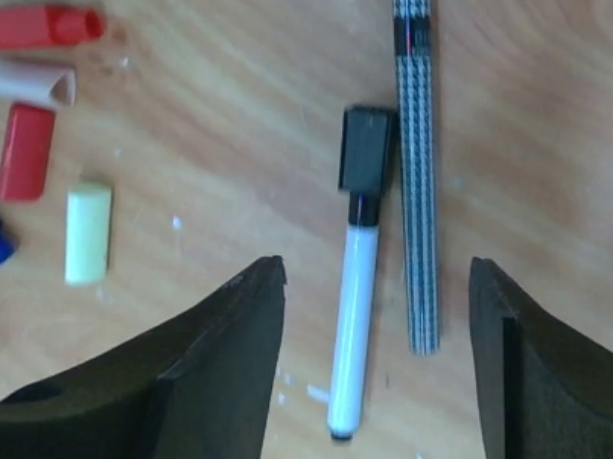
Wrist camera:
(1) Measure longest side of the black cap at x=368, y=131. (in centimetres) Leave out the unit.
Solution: 3
